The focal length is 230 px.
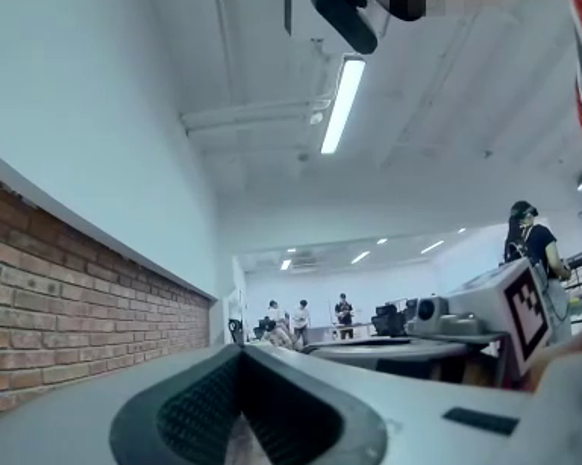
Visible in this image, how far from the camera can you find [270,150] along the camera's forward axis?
9.066 ft

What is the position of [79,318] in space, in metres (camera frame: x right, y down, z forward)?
(-0.778, 0.339, 0.597)

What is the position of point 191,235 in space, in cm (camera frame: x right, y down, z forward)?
(-88.2, 2.7, 190.8)

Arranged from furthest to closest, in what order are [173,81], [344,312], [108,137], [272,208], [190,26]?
[344,312]
[272,208]
[173,81]
[190,26]
[108,137]

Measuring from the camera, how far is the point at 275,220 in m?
3.495

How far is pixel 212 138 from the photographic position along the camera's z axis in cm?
248.1

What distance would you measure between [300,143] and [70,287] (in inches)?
108.45

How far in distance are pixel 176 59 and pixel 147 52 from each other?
0.604m

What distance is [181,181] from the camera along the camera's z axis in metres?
1.700

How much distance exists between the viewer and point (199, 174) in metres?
2.349

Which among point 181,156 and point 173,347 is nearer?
point 173,347

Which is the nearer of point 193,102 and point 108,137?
point 108,137

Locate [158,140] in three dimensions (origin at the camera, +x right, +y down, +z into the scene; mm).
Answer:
(-829, -612, 1243)

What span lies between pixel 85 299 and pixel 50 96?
0.756m

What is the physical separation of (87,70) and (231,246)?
113.53 inches

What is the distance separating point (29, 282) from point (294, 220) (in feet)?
10.705

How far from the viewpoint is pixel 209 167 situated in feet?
9.531

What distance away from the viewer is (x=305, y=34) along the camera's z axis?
133.5 centimetres

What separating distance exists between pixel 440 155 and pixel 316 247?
3.155 meters

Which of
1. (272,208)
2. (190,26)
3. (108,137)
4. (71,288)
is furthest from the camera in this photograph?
(272,208)

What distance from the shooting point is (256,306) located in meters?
5.358

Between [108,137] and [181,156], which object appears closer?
[108,137]

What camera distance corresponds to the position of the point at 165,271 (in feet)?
4.242
